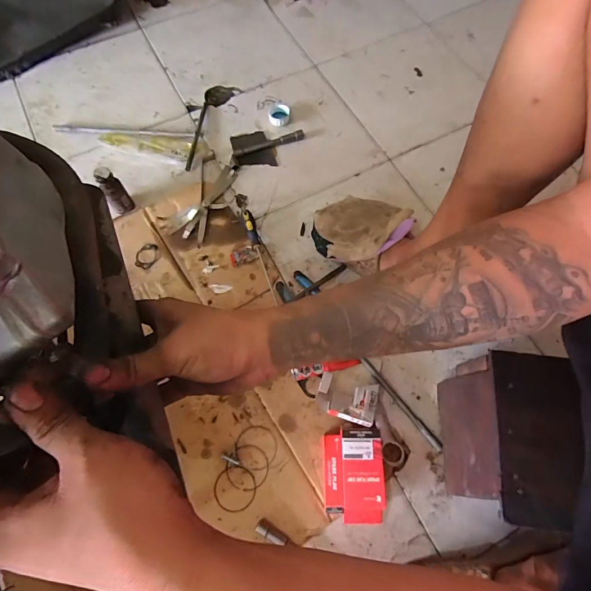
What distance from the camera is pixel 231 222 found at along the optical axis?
2.194 ft

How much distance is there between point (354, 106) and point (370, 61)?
0.147 meters

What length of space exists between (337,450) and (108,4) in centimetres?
108.1

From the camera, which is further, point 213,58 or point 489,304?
point 213,58

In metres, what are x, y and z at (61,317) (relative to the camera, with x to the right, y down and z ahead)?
(-0.122, 0.012, 0.192)

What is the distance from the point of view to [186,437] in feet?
1.734

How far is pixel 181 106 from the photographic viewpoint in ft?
2.586

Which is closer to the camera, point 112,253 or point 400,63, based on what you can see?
point 112,253

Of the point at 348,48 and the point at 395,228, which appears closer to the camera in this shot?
the point at 395,228

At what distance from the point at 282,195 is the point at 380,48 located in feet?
1.562

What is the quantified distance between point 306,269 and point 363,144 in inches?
12.26

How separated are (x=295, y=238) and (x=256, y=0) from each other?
718 millimetres

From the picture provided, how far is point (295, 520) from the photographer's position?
49.1 centimetres

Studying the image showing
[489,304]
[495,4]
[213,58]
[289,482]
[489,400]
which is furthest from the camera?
[495,4]

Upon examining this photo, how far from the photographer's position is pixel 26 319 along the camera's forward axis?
0.610 ft

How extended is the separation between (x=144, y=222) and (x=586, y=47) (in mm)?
632

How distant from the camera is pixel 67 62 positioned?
2.799 feet

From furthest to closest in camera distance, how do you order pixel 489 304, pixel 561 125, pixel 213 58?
pixel 213 58 > pixel 561 125 > pixel 489 304

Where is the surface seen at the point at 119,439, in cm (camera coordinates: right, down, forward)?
(-9.1, 7.5, 19.2)

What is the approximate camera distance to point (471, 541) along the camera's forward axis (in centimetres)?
49.1

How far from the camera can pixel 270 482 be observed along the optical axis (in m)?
0.508

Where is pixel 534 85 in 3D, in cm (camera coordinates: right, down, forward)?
(17.5, -15.4, 27.2)

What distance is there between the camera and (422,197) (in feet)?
2.265
